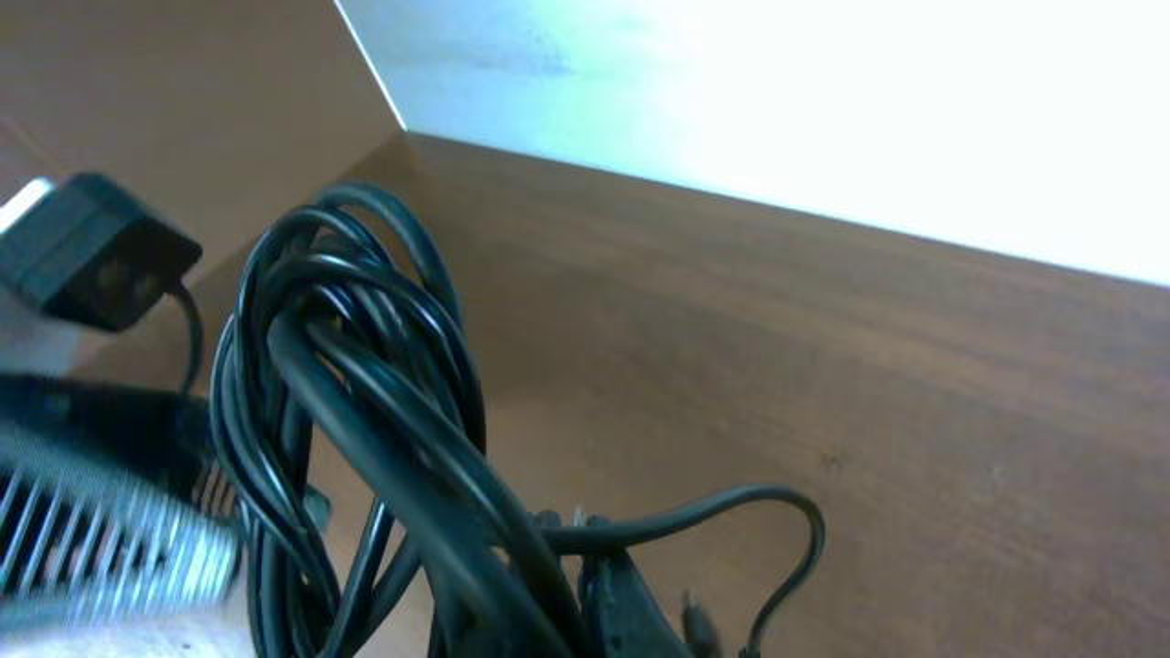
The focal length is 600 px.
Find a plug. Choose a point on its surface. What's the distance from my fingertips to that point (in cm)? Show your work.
Where the fingertips would meet: pixel (578, 545), depth ≈ 9.5 cm
Plug: pixel (95, 256), depth ≈ 17.8 cm
Ahead = object depth − fingertip depth = 17.8 − 9.5 = 8.3 cm
Right of the fingertips ≈ -14.6 cm
Down from the fingertips ≈ -5.6 cm
Straight-line distance = √(ahead² + right² + down²) = √(8.3² + (-14.6)² + (-5.6)²) = 17.7 cm
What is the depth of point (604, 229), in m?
0.64
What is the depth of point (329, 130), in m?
0.87
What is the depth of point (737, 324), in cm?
49.5
